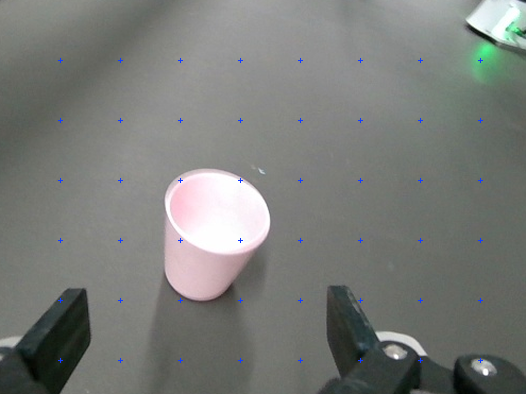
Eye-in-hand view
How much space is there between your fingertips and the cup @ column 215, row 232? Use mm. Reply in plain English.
The gap between the jaw tips and the cup @ column 215, row 232 is about 178 mm.
